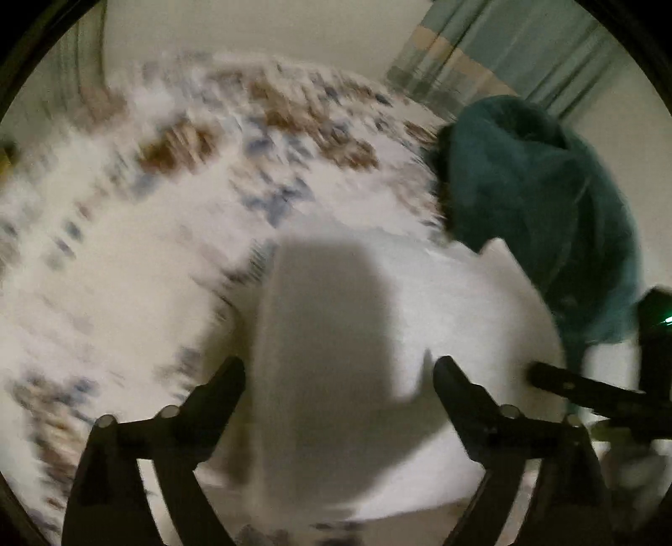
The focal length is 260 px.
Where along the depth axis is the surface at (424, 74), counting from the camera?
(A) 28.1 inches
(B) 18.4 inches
A
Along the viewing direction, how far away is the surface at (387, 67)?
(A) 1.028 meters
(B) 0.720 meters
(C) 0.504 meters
B
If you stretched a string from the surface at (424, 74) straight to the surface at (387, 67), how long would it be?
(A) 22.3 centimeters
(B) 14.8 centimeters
B
